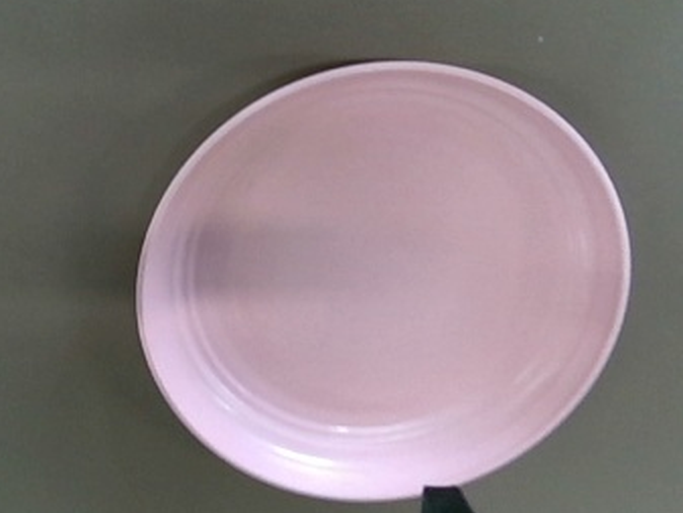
The physical width of the pink plate comes out to 19.7 centimeters.
